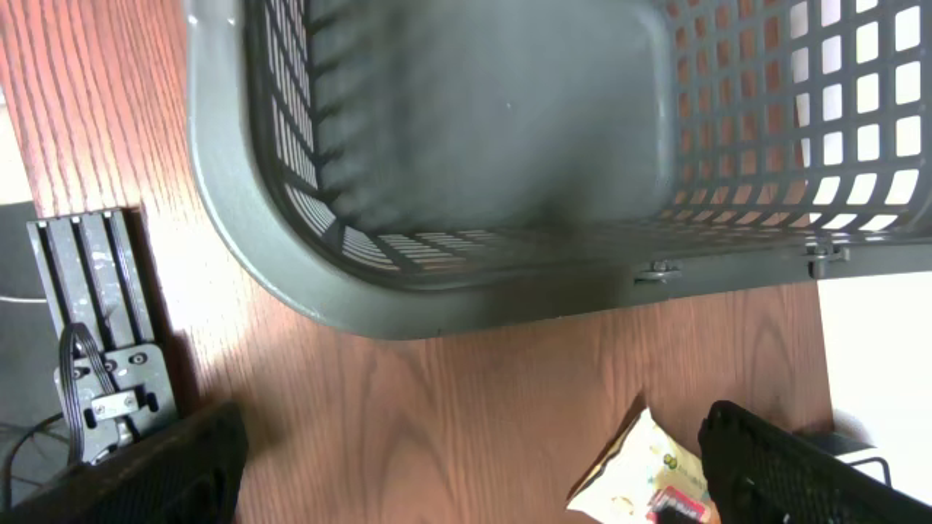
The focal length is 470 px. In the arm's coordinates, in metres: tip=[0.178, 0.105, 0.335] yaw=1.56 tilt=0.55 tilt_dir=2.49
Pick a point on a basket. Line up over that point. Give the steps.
Basket: pixel (619, 152)
Where the gripper would land: (387, 348)
Gap right in the picture ≈ 0.279 m
Gap up in the picture ≈ 0.140 m
Picture right, in the arm's axes = (cos(yaw), sin(yaw)) = (cos(1.56), sin(1.56)) = (0.011, 1.000)
Picture up, in the arm's axes = (-sin(yaw), cos(yaw)) = (-1.000, 0.011)
Move = gap right × picture right + gap up × picture up = 0.279 × (0.011, 1.000) + 0.140 × (-1.000, 0.011) = (-0.137, 0.281) m
Goal = tip + move = (0.178, 0.105) + (-0.137, 0.281) = (0.041, 0.386) m
Distance to move = √((-0.137)² + 0.281²) = 0.313 m
Lined up already (within 0.02 m)? 0.313 ≥ 0.02, so no
